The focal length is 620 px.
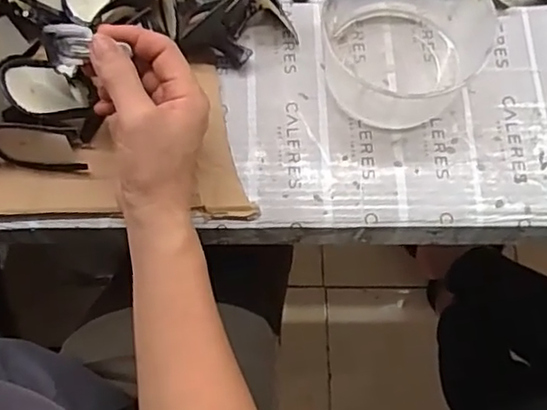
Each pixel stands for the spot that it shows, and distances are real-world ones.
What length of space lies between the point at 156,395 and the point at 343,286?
0.905 m

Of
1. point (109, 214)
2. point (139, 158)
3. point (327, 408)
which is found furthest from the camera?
point (327, 408)

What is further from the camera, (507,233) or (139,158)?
(507,233)

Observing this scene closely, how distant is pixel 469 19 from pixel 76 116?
303mm

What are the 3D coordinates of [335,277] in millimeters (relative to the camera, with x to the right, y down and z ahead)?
(124, 147, 1259)

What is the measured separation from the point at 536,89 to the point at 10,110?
39.5 centimetres

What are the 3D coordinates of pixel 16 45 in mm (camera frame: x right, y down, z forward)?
(-197, -122, 461)

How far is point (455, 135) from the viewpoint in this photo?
1.542 ft

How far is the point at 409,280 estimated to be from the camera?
1247 mm

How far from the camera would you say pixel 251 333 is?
21.41 inches

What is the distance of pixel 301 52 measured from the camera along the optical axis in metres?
0.488

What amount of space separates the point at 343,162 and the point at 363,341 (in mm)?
849

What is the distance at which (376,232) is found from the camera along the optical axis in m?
0.469

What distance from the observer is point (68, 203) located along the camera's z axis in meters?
0.438

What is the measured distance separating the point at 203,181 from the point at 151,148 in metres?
0.084

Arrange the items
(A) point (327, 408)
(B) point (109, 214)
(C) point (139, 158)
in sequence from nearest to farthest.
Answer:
(C) point (139, 158), (B) point (109, 214), (A) point (327, 408)

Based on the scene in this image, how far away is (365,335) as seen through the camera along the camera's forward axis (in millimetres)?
1248

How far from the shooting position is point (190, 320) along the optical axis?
38.2 centimetres

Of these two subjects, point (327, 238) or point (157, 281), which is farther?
point (327, 238)

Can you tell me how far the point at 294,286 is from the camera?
1.252 meters

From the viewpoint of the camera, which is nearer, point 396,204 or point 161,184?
point 161,184

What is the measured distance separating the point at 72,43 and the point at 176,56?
6.7cm

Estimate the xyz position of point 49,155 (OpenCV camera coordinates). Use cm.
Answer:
(-16.3, -3.6, 44.0)
